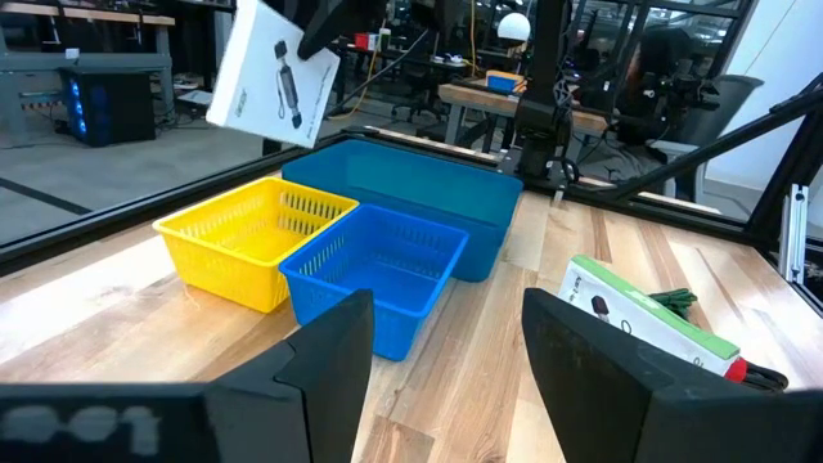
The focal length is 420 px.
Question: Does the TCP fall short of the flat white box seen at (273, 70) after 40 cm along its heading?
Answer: Nope

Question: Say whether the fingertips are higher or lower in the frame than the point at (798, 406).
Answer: Higher

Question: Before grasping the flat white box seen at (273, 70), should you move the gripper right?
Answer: Nope

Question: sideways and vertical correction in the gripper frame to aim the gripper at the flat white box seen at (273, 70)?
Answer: Left by 11.2 cm and up by 6.5 cm

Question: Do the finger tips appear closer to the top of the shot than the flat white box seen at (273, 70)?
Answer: Nope

